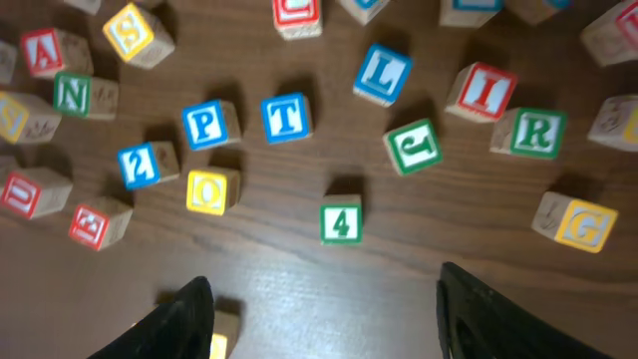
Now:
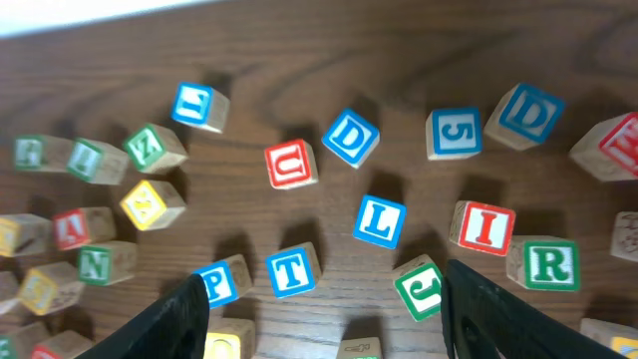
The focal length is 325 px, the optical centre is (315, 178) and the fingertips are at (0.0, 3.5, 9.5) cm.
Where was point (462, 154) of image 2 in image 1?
[478, 15]
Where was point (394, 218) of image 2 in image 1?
[398, 73]
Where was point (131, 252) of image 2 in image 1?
[112, 90]
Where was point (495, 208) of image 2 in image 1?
[500, 72]
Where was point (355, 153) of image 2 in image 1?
[367, 0]
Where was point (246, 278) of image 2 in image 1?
[236, 127]
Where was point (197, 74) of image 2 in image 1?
out of view
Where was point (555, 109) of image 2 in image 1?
out of view
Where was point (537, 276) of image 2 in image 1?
[521, 142]
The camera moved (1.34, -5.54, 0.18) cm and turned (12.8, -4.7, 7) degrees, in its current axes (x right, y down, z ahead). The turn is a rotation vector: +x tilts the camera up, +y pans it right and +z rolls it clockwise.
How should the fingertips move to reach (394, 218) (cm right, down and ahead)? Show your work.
Match in image 1: (398, 73)
Lens distortion: small
Without the rotation = (398, 73) rotated by (-12.8, 4.7, -7) degrees = (413, 137)
Shift in y = 137 - 218 = -81 px
Pixels from centre = 137 - 178 = -41 px
Depth = (focal length * move down - pixels from centre * move ahead) / shift = (325 * (-5.54) - (-41) * 0.18) / (-81) = (-1800.5 - (-7.38)) / (-81) = -1793.12 / (-81) = 22.1 cm
Right of the camera = (x - centre x) * depth / focal length = (394 - 315) * 22.1 / 325 = 5.4 cm
Down from the camera = (y - centre y) * depth / focal length = (218 - 178) * 22.1 / 325 = 2.7 cm
Offset = (right, down, depth) - fingertips = (5.4, 2.7, 22.1) - (0.0, 3.5, 9.5) = (5.4, -0.8, 12.6) cm
Is that point where the fingertips would close? no
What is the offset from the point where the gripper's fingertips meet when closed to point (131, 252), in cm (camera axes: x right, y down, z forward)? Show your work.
Match in image 1: (112, 90)
Lens distortion: small
Without the rotation = (112, 90) rotated by (-12.8, 4.7, -7) degrees = (148, 189)
Shift in y = 189 - 252 = -63 px
Pixels from centre = 189 - 178 = 11 px
Depth = (focal length * move down - pixels from centre * move ahead) / shift = (325 * (-5.54) - 11 * 0.18) / (-63) = (-1800.5 - 1.98) / (-63) = -1802.48 / (-63) = 28.6 cm
Right of the camera: about -16.4 cm
Down from the camera: about 6.7 cm
Offset = (right, down, depth) - fingertips = (-16.4, 6.7, 28.6) - (0.0, 3.5, 9.5) = (-16.4, 3.2, 19.1) cm
Is that point where the fingertips would close? no
